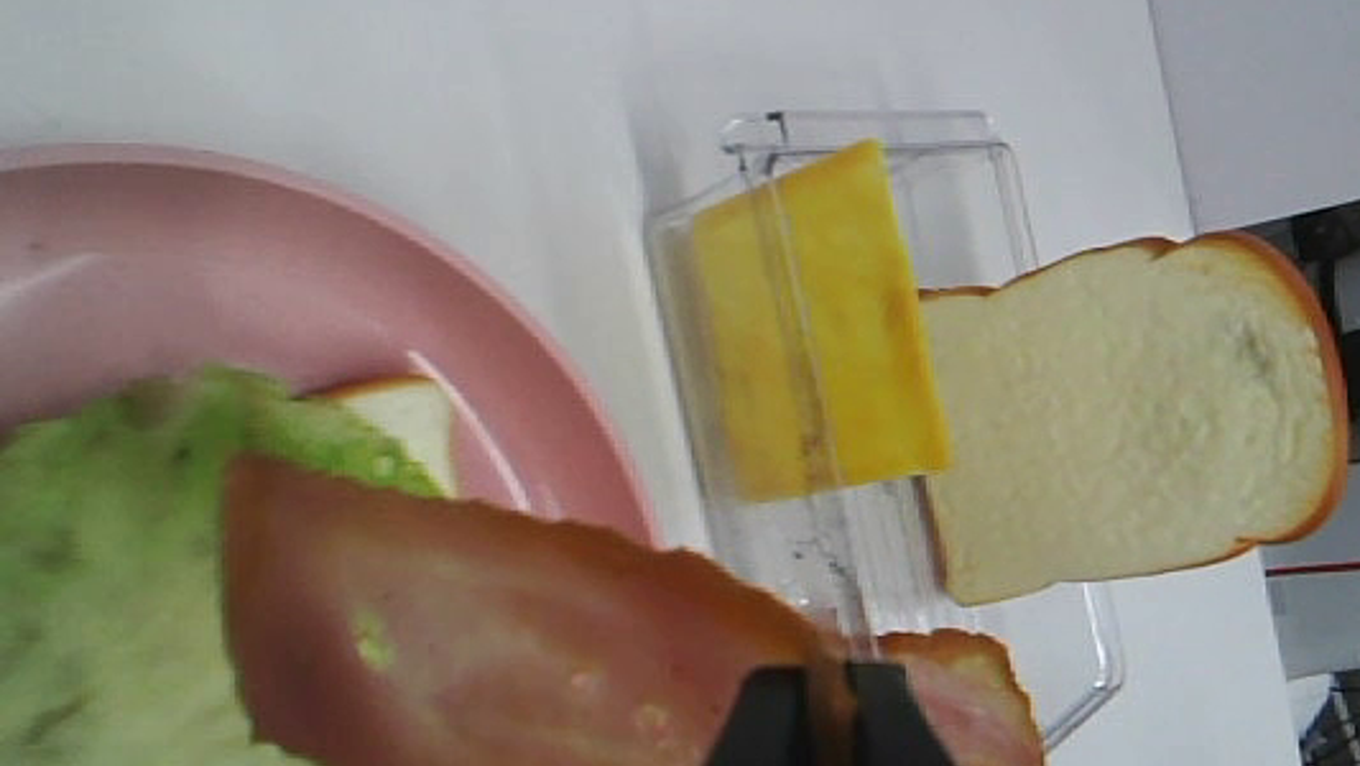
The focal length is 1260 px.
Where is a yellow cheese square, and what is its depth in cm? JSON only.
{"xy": [830, 320], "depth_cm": 31.0}
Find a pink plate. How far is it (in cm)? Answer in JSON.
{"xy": [149, 261], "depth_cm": 23.0}
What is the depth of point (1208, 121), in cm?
66.7
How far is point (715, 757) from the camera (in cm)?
9.8
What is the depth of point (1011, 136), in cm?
52.7
